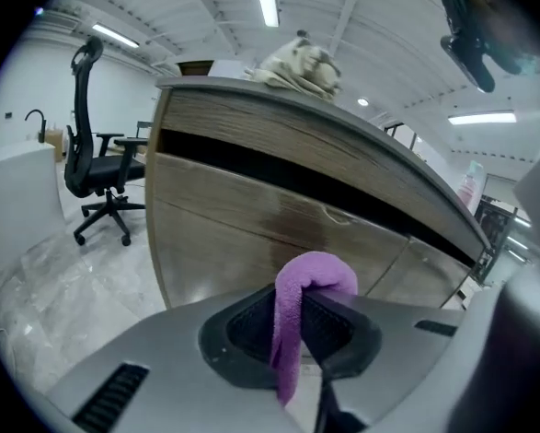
Q1. The soft purple cloth at pixel (315, 275) is how far from the camera?
A1. Depth: 3.5 in.

Q2. How much more distant from the viewpoint is the brown wood-grain cabinet doors at pixel (234, 226) than the point at (369, 178)?
A2. That's about 1.6 in.

Q3. Compared to the point at (335, 162), how much farther from the lens is the point at (282, 251)?
A3. 1.8 in farther.

Q4. the camera and the point at (354, 162) less than 2 in apart? (yes/no)
A4. no

Q5. The point at (306, 131) is it farther from camera than the point at (297, 220)? (yes/no)
A5. no

Q6. What distance separates the point at (258, 147) from the camera?
A6. Depth: 5.0 in.

